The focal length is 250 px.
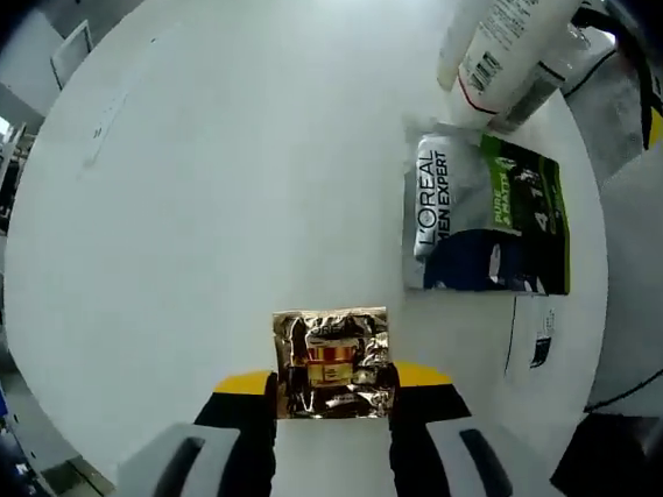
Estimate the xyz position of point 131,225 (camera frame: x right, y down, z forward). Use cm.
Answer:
(-15.9, -2.0, 14.8)

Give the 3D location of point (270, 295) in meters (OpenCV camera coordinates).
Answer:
(-0.035, 0.026, 0.136)

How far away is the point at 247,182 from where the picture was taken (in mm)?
148

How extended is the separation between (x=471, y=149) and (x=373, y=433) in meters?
0.20

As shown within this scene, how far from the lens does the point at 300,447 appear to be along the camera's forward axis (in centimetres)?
11.9

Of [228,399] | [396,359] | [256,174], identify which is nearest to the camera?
[228,399]

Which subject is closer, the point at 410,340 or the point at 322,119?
the point at 410,340

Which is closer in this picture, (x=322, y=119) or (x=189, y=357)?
(x=189, y=357)

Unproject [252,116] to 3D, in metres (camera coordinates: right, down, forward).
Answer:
(-0.059, -0.098, 0.158)

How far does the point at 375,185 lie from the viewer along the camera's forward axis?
14.6cm

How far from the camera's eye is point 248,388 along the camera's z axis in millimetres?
78

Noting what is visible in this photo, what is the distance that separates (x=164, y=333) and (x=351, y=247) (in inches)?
5.45

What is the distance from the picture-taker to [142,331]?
0.438 feet

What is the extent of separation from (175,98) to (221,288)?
0.627ft

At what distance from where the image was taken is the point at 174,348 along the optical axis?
13.1cm

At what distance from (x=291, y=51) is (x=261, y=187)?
0.14 metres

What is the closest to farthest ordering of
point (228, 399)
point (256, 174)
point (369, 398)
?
1. point (228, 399)
2. point (369, 398)
3. point (256, 174)

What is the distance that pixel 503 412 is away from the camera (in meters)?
0.12

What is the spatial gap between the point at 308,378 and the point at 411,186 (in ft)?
0.41

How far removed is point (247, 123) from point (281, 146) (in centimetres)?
3.7

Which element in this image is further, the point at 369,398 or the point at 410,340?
the point at 410,340

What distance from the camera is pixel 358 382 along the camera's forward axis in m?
0.11

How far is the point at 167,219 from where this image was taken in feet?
0.48
